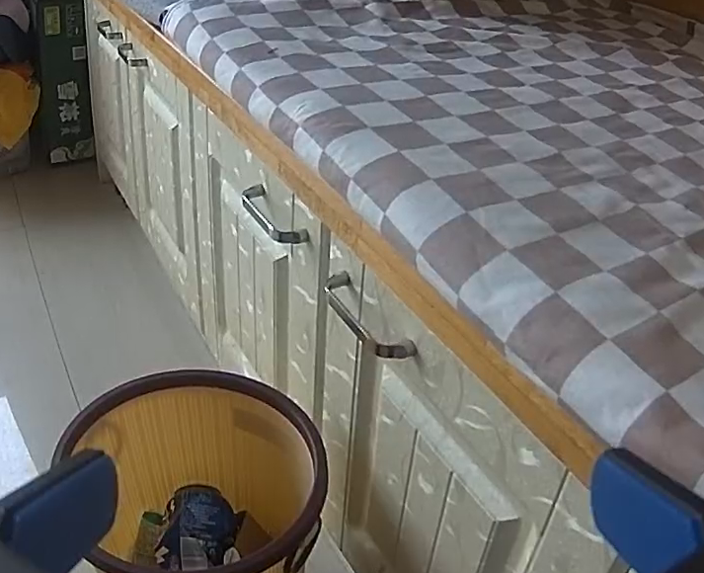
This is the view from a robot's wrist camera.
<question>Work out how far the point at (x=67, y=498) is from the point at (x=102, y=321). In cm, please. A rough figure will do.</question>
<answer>114 cm</answer>
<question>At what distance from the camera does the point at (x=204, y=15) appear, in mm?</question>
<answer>689 mm</answer>
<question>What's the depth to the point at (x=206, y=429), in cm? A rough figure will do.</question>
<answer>73 cm</answer>
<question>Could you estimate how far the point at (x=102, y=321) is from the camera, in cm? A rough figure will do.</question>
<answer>118 cm</answer>
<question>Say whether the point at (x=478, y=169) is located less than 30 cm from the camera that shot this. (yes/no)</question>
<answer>No</answer>
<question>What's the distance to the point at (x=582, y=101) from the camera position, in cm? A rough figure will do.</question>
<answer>60 cm</answer>
